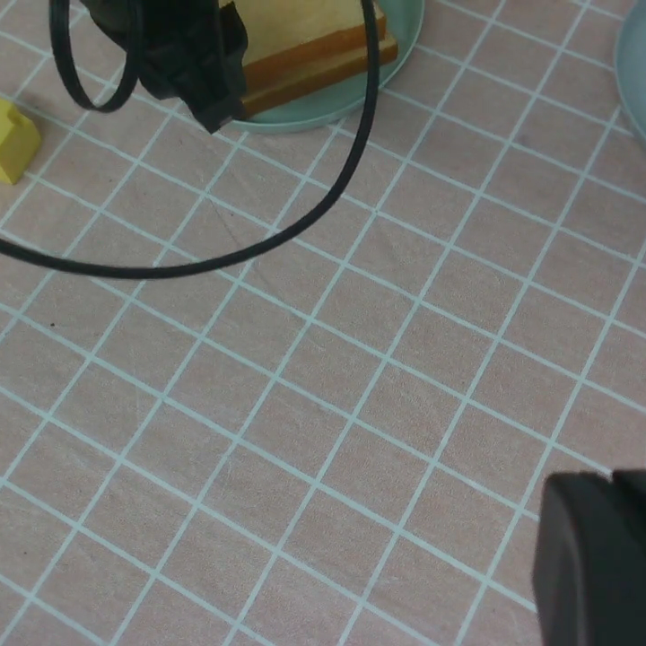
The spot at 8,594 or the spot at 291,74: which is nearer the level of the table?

The spot at 8,594

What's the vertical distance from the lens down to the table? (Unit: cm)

42.7 cm

